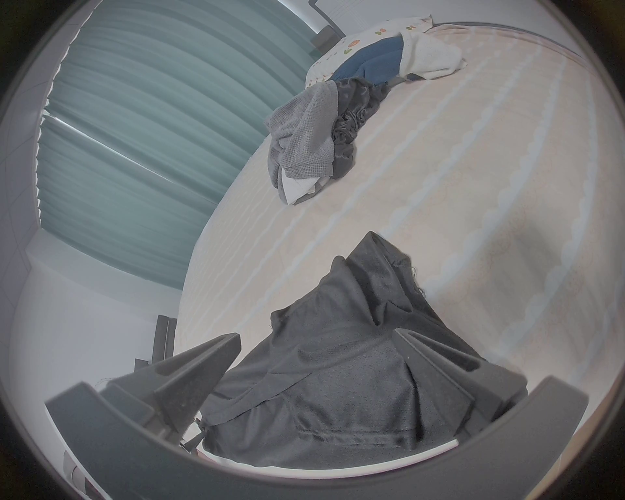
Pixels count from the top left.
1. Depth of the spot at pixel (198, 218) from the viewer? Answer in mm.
1491
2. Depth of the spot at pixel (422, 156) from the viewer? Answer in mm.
175
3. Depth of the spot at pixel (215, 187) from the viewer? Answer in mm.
1356
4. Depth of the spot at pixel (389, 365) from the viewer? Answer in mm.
121
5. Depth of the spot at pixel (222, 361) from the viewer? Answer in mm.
71
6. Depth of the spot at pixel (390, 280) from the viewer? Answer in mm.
148
